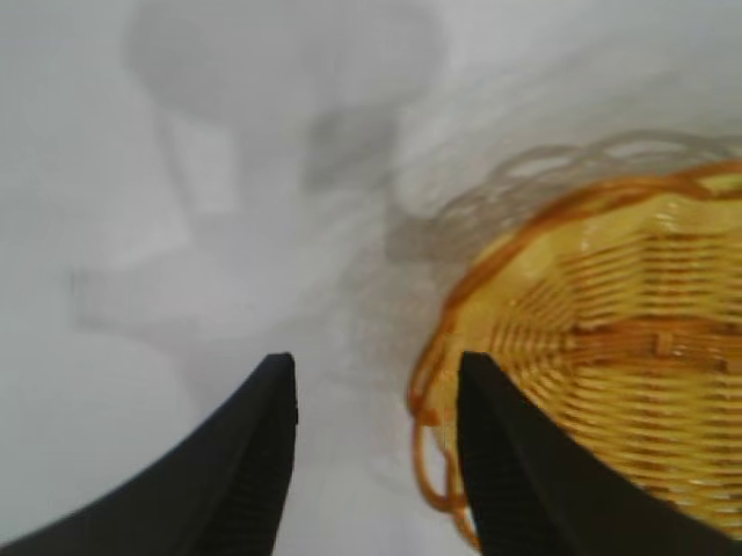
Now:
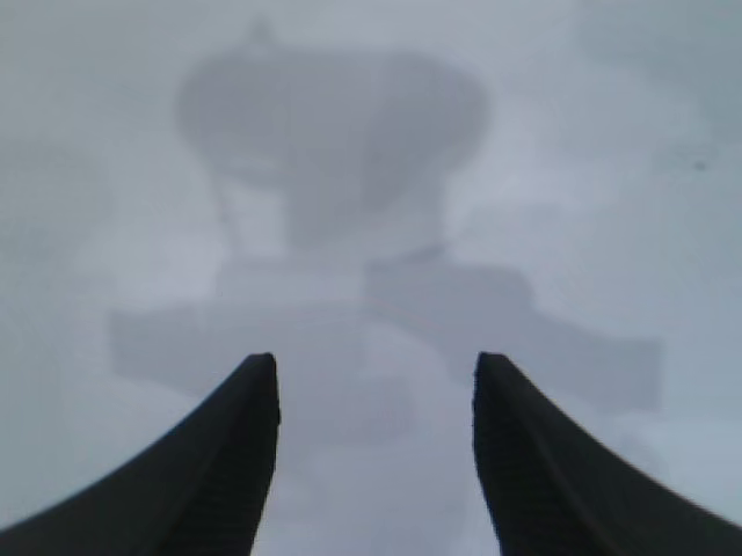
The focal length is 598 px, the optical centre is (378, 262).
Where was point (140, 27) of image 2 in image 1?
out of view
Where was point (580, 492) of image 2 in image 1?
on the gripper
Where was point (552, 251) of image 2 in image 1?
[362, 430]
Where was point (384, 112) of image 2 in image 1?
[189, 372]
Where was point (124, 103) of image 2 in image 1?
out of view
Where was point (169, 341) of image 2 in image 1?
out of view
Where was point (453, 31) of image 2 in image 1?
[216, 299]
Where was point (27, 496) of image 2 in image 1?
out of view
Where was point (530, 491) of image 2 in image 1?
on the gripper
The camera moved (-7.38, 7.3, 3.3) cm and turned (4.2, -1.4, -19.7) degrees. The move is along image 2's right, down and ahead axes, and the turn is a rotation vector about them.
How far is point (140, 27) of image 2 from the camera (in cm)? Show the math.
In image 1: out of view, so can't triangulate
Depth ≈ 17.9 cm
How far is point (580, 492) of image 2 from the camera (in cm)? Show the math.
In image 1: it moves with the camera, so can't triangulate
Depth ≈ 7.4 cm
